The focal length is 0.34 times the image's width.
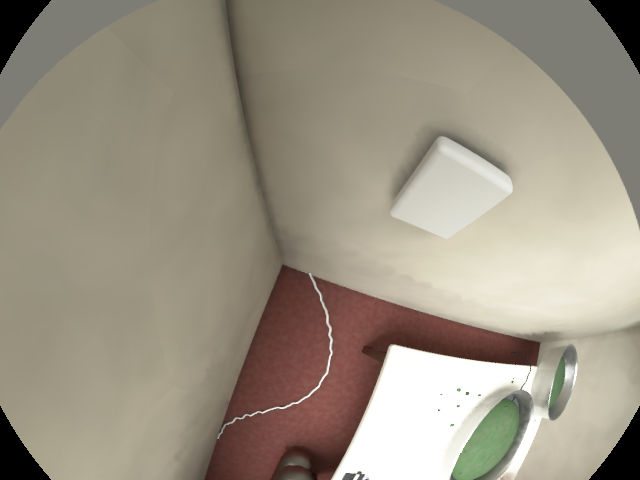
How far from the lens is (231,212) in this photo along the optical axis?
63.3 centimetres

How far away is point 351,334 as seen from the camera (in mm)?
1701

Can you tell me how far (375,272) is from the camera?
122.4 centimetres

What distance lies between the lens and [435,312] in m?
1.68

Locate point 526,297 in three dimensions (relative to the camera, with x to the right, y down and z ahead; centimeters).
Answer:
(114.7, 31.9, 78.6)

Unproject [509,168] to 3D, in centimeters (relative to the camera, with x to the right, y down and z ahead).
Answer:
(40.8, -15.4, 32.3)

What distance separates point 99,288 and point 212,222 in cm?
35.7

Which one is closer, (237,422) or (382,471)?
(382,471)

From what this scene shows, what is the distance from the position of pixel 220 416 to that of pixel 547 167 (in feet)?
7.21

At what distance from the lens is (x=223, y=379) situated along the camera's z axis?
1.06 m

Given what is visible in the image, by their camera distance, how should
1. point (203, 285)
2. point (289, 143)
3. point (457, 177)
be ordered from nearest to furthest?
point (457, 177) → point (289, 143) → point (203, 285)

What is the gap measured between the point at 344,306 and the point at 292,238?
0.91m

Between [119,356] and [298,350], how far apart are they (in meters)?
1.53

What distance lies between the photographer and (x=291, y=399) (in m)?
1.45

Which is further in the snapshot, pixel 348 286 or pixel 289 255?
pixel 348 286

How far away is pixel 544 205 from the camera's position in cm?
33.4

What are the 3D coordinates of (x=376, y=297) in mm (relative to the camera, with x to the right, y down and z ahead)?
(499, 508, 1828)

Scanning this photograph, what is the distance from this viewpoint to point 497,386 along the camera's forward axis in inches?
36.42

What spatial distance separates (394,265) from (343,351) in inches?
40.38

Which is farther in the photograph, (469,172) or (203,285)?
(203,285)

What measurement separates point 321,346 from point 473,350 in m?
1.64

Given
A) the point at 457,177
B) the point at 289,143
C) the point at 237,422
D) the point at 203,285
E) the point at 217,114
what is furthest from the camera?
the point at 237,422

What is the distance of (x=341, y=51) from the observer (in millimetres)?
268
